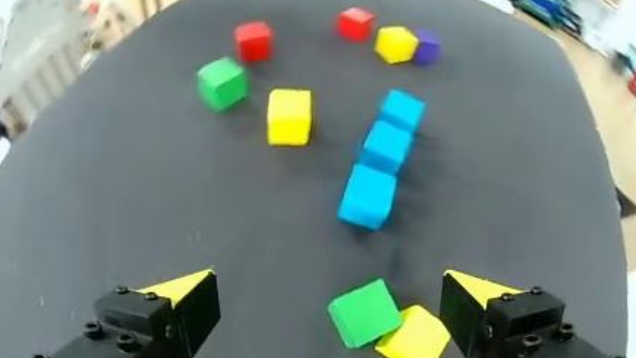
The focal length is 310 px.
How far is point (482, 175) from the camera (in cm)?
26.4
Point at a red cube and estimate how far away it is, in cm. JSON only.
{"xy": [355, 22], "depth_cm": 33.1}
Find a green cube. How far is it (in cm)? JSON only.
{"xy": [365, 313], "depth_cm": 15.4}
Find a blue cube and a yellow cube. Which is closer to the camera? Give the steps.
Blue cube: at (365, 203), depth: about 19.4 cm
Yellow cube: at (413, 346), depth: about 14.6 cm
Depths: 14.6 < 19.4
Closer: yellow cube
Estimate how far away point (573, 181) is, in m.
0.287
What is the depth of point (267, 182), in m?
0.223
